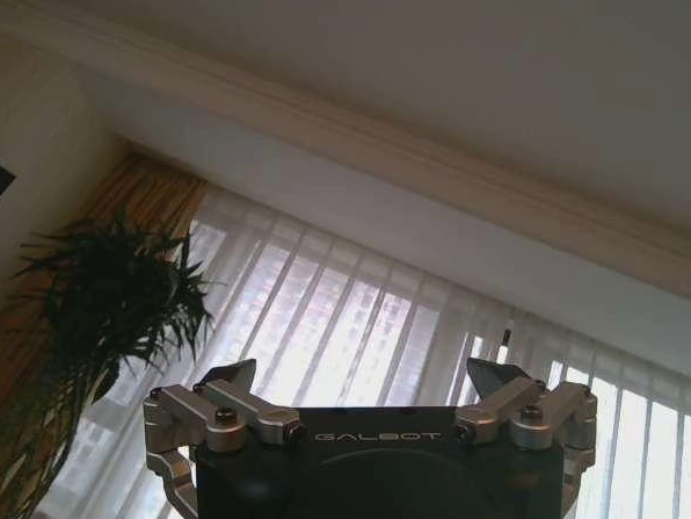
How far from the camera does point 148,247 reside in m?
1.78

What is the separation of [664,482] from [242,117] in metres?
2.81

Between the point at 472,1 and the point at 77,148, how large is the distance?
1973 millimetres

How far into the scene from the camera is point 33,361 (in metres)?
2.14

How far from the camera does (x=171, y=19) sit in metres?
1.91

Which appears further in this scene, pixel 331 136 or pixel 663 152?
pixel 331 136

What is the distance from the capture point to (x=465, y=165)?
1.95 metres

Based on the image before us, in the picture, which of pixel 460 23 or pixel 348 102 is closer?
pixel 460 23

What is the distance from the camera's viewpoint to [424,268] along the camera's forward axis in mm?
2556

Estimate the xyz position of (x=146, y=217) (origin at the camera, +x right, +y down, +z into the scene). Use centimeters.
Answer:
(-110.6, -23.3, 252.0)

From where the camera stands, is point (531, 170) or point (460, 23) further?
point (531, 170)

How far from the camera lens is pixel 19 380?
2093mm

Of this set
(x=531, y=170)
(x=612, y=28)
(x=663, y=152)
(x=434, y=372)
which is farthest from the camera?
(x=434, y=372)

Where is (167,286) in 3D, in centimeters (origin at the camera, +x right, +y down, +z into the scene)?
(-64.3, 9.6, 163.9)

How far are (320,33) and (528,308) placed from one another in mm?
1731

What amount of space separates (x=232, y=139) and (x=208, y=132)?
126mm

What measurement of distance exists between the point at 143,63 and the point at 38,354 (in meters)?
1.46

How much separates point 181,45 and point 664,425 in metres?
3.18

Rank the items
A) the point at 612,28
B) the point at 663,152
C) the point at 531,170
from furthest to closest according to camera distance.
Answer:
the point at 531,170 > the point at 663,152 > the point at 612,28

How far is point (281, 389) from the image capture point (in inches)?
93.38

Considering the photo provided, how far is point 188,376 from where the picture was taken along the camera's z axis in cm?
233.8

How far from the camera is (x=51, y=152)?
214.2cm

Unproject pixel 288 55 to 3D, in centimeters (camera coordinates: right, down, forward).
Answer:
(-23.3, -82.8, 184.8)
